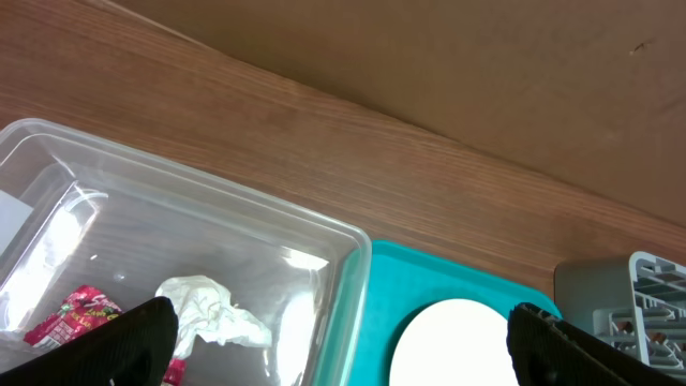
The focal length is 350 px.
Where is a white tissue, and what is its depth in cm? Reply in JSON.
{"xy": [210, 320], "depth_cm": 31.3}
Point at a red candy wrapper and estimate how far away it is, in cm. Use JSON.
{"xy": [89, 310], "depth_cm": 30.4}
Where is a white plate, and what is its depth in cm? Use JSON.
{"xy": [451, 349], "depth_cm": 41.0}
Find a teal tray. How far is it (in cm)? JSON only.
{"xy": [415, 279], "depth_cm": 43.0}
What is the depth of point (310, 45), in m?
0.438
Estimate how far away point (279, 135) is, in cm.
45.8
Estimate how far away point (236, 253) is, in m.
0.383
